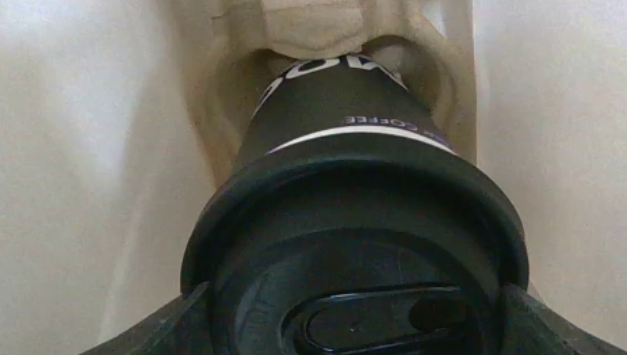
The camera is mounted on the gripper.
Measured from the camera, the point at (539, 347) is 0.10 m away.
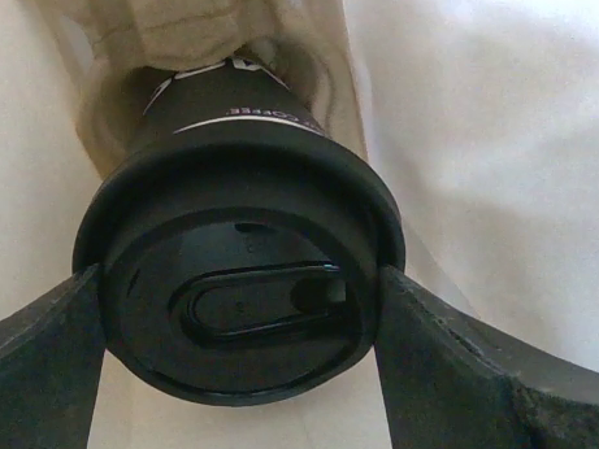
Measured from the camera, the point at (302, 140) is 0.13 m away.
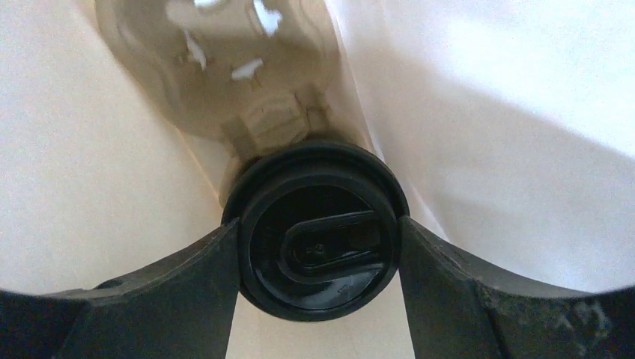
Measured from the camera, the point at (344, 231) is 0.13 m away.
